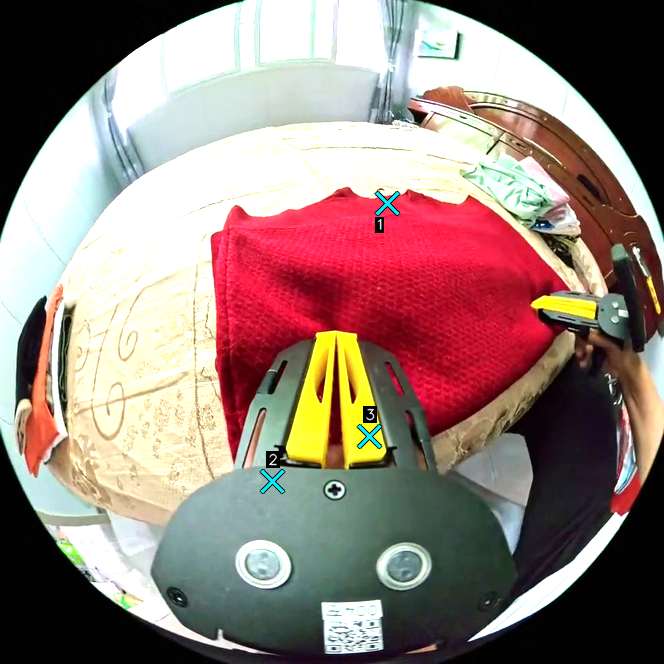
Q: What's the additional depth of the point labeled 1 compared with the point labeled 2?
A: 25.1 cm
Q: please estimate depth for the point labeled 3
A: 6.7 cm
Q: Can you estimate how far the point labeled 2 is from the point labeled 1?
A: 39.7 cm
